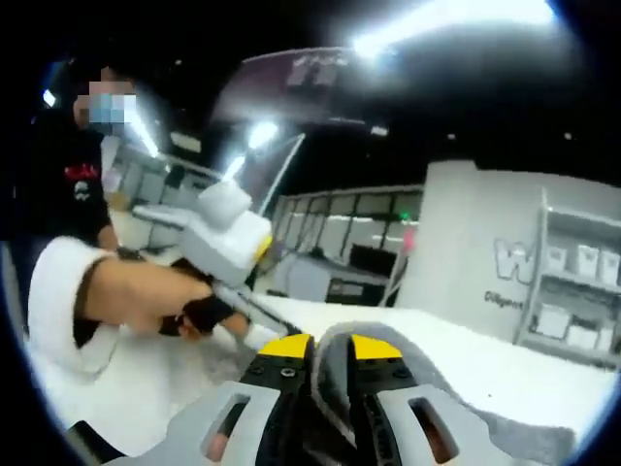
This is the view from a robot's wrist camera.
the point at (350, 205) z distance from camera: 474 centimeters
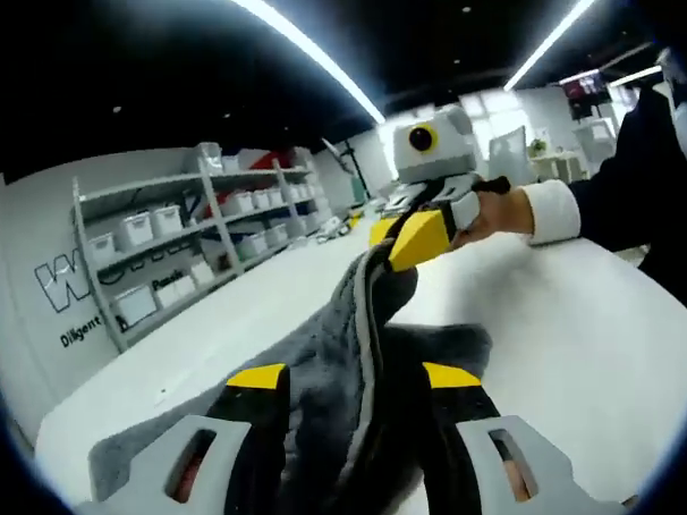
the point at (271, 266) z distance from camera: 107 centimeters
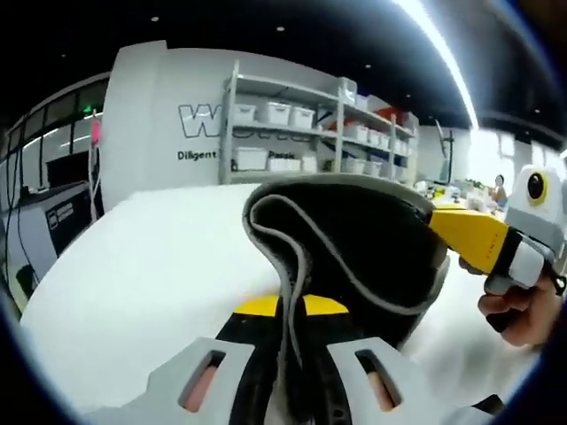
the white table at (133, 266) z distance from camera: 20 centimeters
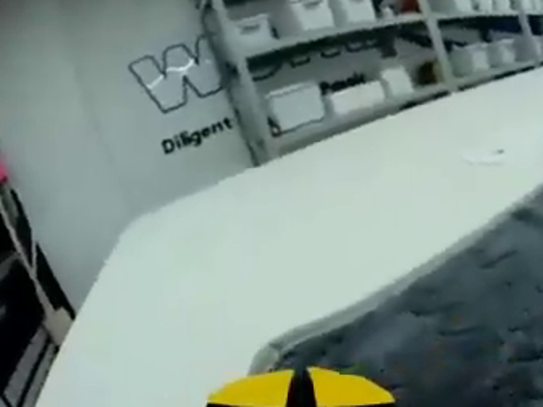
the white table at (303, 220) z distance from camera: 36 centimeters
